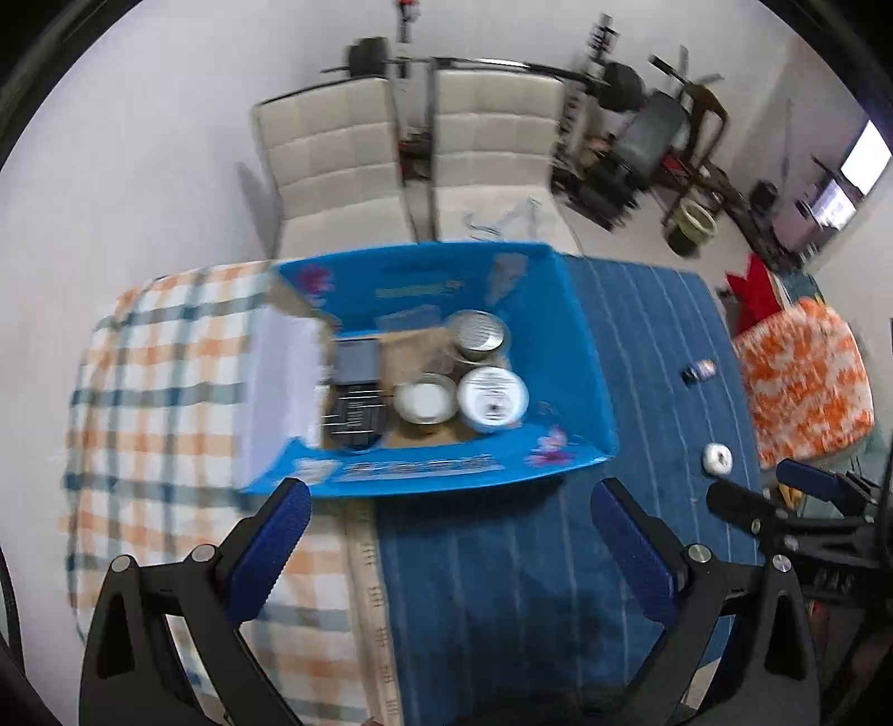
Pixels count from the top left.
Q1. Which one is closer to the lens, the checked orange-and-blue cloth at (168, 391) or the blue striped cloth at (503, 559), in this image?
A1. The blue striped cloth

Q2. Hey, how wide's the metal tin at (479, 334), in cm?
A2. 6.0 centimetres

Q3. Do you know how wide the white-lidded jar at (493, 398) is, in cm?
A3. 7.7 centimetres

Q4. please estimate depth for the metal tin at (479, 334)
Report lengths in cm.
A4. 36.9 centimetres

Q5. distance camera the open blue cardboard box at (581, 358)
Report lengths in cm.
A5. 32.1 centimetres

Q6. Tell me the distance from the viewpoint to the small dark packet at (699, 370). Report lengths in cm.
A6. 42.2 centimetres

